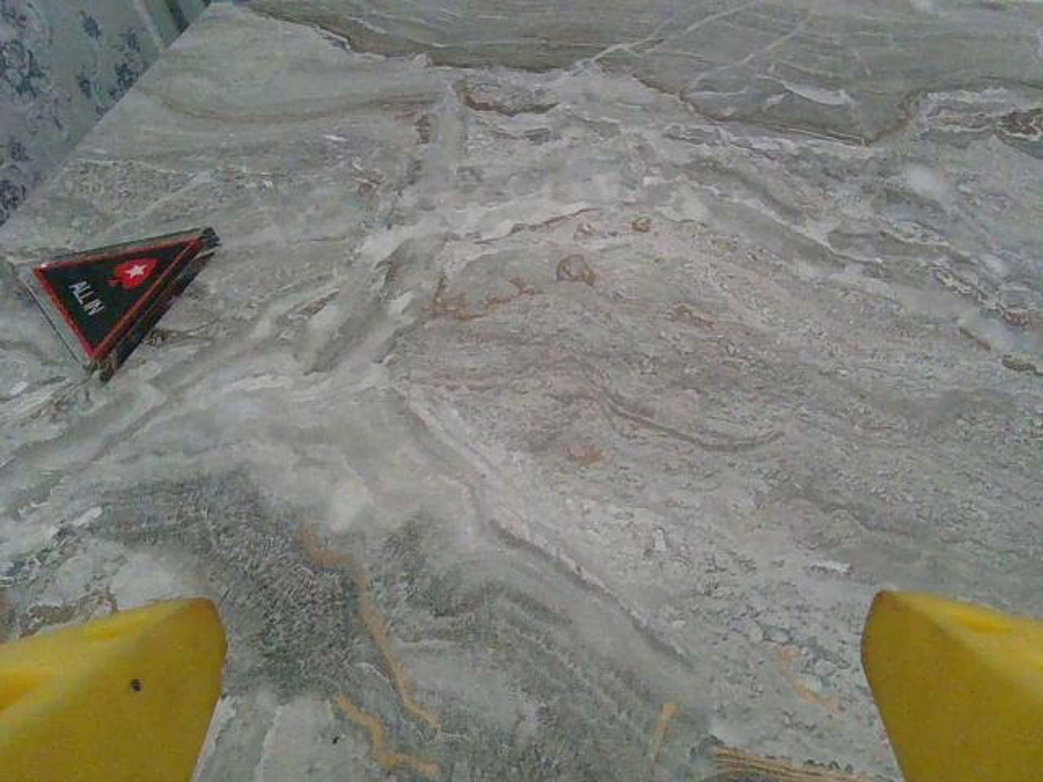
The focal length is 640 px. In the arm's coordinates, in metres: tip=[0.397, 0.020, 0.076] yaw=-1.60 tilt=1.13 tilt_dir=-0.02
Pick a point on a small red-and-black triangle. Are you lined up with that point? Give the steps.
Small red-and-black triangle: at (103, 297)
Where the gripper would land if it went straight down: (549, 724)
Gap right in the image ≈ -0.151 m
Gap up in the image ≈ 0.131 m
Image right, in the arm's axes = (cos(yaw), sin(yaw)) = (cos(-1.60), sin(-1.60)) = (-0.029, -1.000)
Image up, in the arm's axes = (-sin(yaw), cos(yaw)) = (1.000, -0.029)
Move = gap right * image right + gap up * image up = -0.151 * (-0.029, -1.000) + 0.131 * (1.000, -0.029) = (0.135, 0.147) m
Target = tip + move = (0.397, 0.020) + (0.135, 0.147) = (0.532, 0.167) m
Distance to move = sqrt(0.135^2 + 0.147^2) = 0.200 m
Lined up (within 0.02 m)? 0.200 >= 0.02, so no
